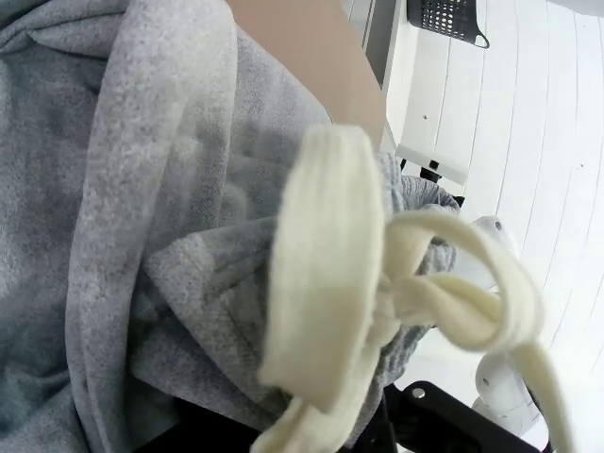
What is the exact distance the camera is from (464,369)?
5.016 feet

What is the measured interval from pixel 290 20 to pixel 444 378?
181.1cm

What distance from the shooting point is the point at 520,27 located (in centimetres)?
123.6

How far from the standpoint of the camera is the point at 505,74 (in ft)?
4.301

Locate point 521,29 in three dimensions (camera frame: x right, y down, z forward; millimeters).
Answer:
(1101, -1008, 1236)

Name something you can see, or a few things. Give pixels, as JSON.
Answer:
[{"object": "whitish drawstring", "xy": [377, 293]}, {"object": "black mesh basket", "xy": [452, 19]}, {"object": "grey fabric", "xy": [142, 237]}]

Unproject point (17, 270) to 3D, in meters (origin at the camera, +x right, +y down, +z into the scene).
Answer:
(-0.095, 0.013, 0.085)

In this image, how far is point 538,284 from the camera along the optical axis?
4.635 feet

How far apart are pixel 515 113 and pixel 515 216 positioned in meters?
0.495

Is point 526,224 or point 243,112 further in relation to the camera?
point 526,224

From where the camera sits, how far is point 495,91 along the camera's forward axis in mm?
1342

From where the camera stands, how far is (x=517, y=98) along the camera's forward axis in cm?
131.5

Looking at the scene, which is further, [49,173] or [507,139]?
[507,139]

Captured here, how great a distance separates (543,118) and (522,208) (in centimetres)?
45.9

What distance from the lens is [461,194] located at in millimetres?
1474

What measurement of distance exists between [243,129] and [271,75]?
0.135 ft

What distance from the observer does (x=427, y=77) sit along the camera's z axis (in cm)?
142.7
